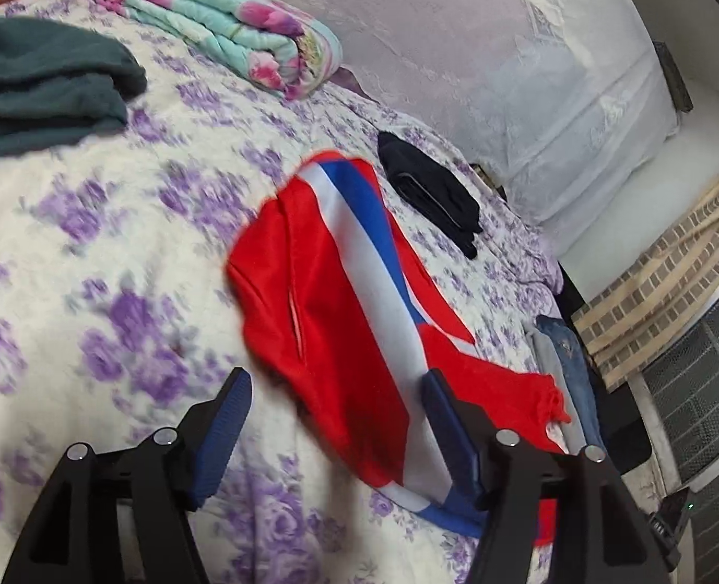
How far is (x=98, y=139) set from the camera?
12.3cm

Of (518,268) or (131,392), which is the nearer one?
(131,392)

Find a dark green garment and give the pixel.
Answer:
(20, 92)

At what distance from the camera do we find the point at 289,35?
1.071 ft

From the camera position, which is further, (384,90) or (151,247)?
(384,90)

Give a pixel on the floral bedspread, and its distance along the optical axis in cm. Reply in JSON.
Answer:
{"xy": [78, 274], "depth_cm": 8.4}

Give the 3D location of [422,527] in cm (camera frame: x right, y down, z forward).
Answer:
(3.8, 13.3, 14.4)

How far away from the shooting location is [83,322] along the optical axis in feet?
0.254

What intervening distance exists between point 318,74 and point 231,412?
469 millimetres

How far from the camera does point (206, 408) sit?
0.080 meters

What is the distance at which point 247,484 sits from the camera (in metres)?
0.096

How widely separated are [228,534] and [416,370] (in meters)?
0.091

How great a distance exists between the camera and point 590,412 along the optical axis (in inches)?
20.53

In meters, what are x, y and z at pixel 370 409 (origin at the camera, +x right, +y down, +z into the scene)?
(0.005, 0.049, 0.128)

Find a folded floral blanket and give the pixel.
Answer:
[224,24]

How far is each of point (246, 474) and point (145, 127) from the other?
20.9 centimetres

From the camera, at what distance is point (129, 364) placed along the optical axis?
0.277 feet

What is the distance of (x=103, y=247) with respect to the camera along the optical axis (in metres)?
0.098

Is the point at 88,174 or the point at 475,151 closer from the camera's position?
the point at 88,174

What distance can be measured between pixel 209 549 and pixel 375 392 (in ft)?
0.288

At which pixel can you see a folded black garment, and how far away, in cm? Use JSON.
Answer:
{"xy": [433, 191], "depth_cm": 59.6}
